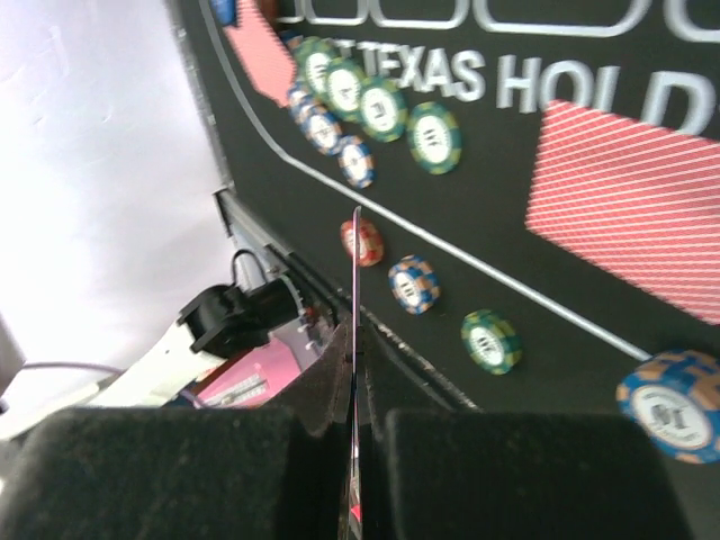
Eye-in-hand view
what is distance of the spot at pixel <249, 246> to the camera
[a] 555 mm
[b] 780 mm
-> b
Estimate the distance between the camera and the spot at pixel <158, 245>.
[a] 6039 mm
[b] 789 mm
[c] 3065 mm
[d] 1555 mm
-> b
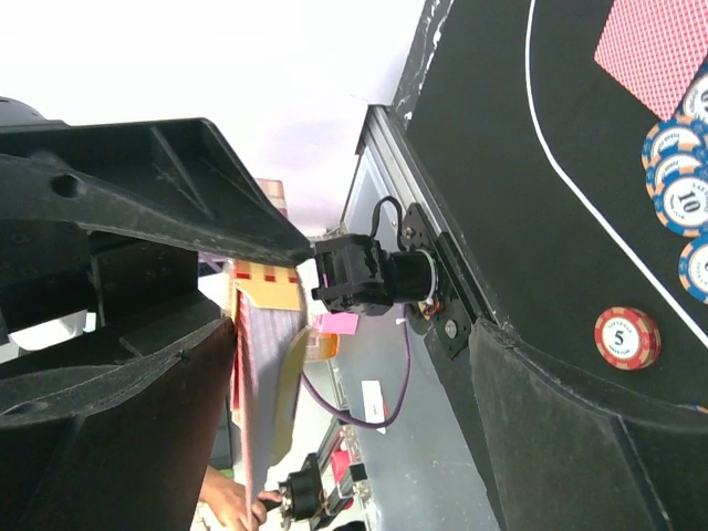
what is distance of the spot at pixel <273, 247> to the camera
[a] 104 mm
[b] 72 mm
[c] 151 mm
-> c
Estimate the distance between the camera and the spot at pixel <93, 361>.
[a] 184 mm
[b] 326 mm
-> a
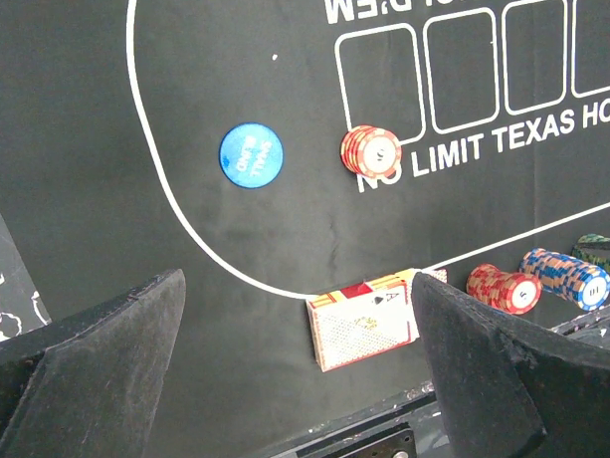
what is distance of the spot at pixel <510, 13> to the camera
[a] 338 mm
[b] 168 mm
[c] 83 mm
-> a
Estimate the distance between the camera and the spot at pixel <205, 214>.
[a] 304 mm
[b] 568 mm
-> a
